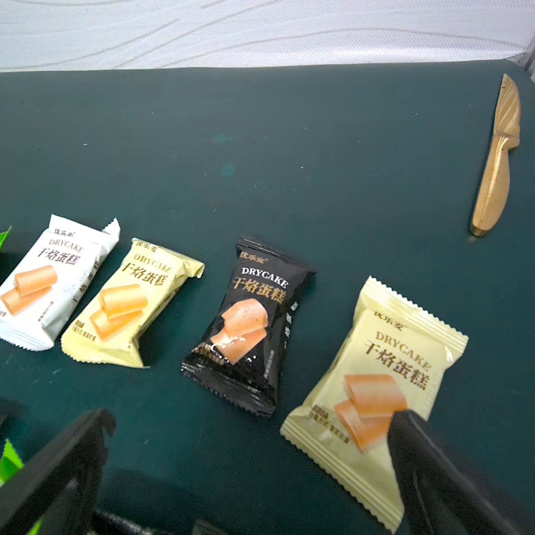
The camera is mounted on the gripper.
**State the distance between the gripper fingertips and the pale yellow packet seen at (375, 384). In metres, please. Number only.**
0.094

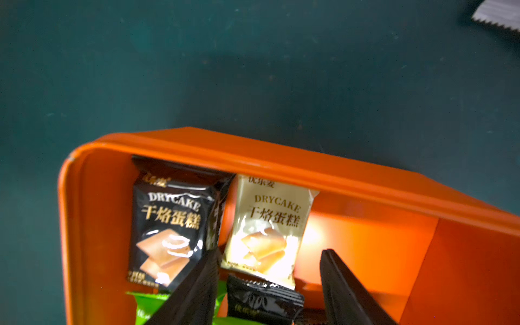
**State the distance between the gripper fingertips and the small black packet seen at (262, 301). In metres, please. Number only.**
0.041

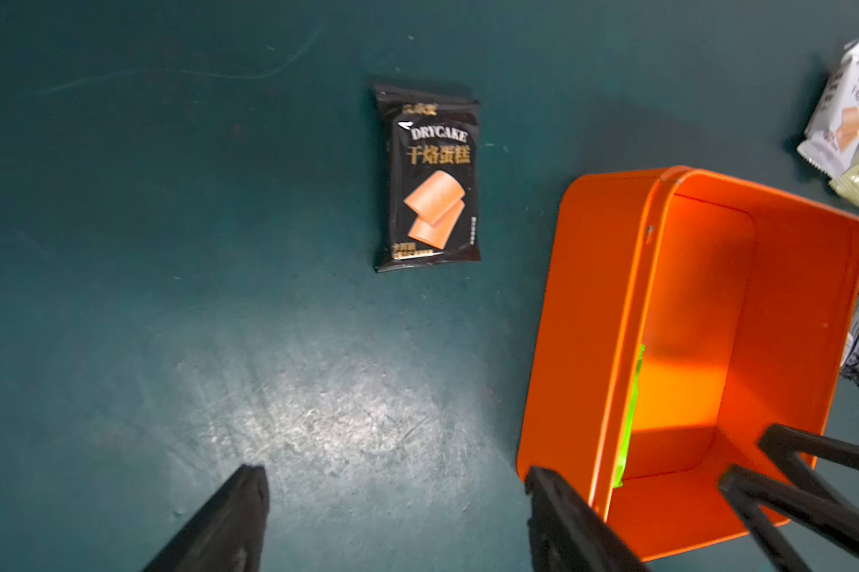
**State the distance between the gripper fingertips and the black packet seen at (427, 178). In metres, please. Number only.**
0.117

